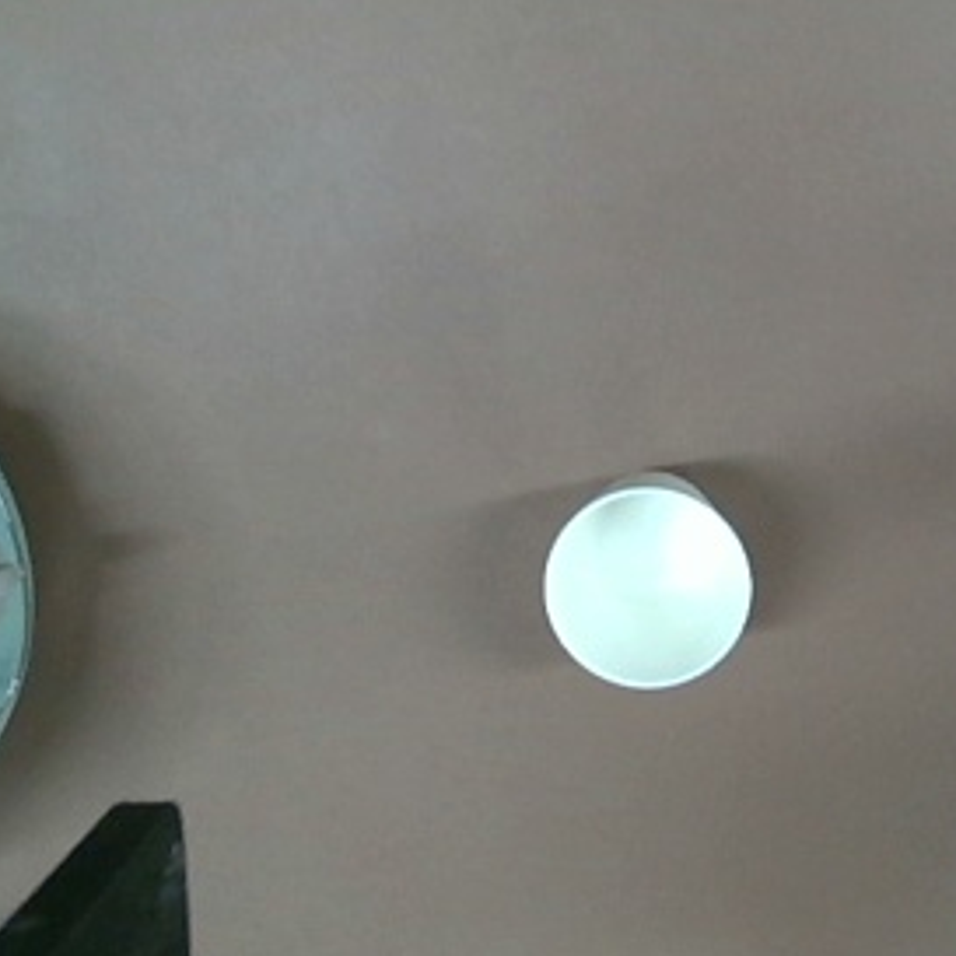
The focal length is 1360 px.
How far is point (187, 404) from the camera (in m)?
0.582
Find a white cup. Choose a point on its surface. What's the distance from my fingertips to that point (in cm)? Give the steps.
Where the fingertips would meet: at (584, 882), depth: about 16.4 cm
White cup: at (646, 583), depth: about 52.2 cm
Forward = object depth - fingertip depth = 52.2 - 16.4 = 35.8 cm
Right of the fingertips: about 0.1 cm
Down from the fingertips: about 2.0 cm
Total distance = sqrt(forward^2 + right^2 + down^2) = sqrt(35.8^2 + 0.1^2 + 2.0^2) = 35.9 cm
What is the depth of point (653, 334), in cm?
57.9
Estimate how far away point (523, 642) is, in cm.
59.6
